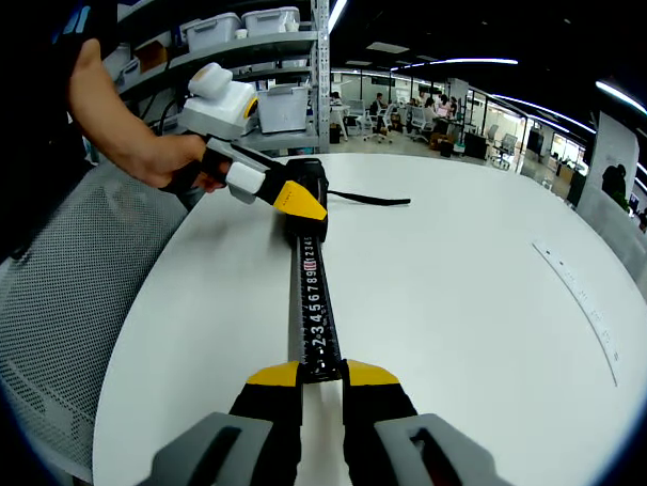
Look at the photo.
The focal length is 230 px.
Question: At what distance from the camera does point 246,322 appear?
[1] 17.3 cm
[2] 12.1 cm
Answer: 1

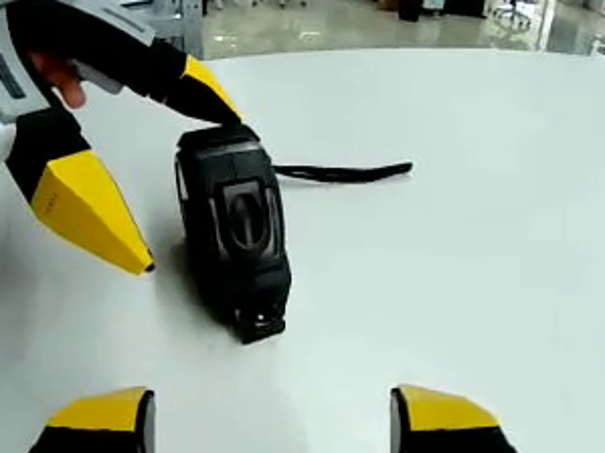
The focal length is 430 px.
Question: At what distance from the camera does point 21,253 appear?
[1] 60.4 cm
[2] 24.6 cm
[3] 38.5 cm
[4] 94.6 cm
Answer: 2

